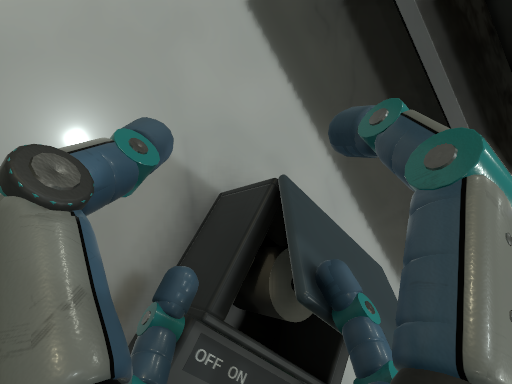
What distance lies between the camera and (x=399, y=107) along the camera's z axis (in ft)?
0.272

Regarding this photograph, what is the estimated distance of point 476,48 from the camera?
1.288 ft

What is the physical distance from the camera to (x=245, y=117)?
0.301 metres

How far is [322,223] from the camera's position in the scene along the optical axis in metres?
0.205

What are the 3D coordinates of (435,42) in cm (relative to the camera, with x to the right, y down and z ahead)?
(17.7, -14.7, 32.3)

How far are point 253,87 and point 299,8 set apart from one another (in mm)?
132

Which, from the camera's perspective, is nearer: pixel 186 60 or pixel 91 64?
pixel 91 64

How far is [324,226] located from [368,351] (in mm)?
97

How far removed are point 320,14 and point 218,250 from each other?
0.326 m

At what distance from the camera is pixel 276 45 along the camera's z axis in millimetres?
339

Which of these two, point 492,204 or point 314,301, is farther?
point 314,301

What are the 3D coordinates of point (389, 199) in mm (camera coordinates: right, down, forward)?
(172, 10, 422)

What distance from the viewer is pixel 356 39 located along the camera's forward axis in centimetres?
43.0

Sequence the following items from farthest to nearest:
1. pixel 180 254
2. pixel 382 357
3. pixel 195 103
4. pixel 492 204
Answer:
pixel 195 103 → pixel 180 254 → pixel 382 357 → pixel 492 204

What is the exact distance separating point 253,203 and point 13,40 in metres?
0.178

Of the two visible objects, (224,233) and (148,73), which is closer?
(224,233)

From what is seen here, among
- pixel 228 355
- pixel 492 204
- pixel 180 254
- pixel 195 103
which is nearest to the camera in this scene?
pixel 492 204

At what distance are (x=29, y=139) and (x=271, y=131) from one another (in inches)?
7.67

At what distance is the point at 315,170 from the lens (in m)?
0.347

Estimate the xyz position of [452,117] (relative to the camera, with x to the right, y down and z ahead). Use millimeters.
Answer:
(208, -79, 347)

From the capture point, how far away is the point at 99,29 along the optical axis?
0.233 meters

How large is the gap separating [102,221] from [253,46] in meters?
0.215

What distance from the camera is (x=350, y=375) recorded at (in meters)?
0.333
